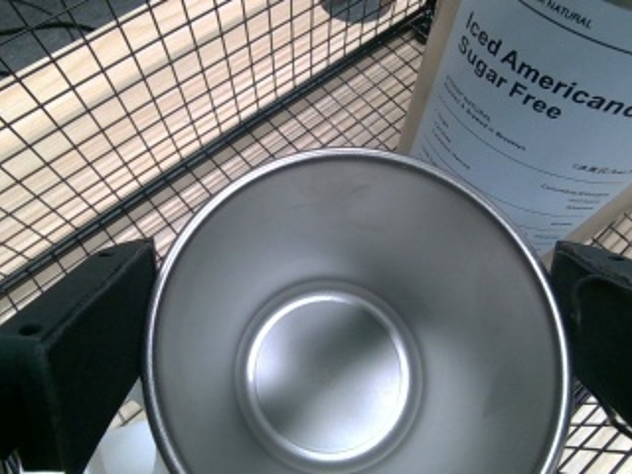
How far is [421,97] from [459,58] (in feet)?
0.096

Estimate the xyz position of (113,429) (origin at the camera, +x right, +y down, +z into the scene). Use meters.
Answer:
(-0.085, 0.081, 0.178)

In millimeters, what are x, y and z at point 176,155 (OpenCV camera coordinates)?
(-77, -46, 236)

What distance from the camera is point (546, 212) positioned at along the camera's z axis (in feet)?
0.426

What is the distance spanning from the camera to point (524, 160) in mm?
115

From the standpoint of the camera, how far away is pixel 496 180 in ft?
0.418

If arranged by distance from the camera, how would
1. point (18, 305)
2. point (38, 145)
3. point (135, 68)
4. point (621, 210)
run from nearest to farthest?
1. point (621, 210)
2. point (18, 305)
3. point (38, 145)
4. point (135, 68)

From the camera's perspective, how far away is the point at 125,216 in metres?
0.219

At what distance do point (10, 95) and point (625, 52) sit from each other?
299 millimetres

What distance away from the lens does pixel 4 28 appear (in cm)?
104.3

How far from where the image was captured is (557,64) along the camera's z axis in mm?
91

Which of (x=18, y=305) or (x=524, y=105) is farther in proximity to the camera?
(x=18, y=305)

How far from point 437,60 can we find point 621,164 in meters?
0.056

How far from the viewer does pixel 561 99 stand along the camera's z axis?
0.314ft

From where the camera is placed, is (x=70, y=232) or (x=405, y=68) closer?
(x=70, y=232)

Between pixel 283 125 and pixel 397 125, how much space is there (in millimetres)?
66

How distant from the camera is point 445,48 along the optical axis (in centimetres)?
11.8
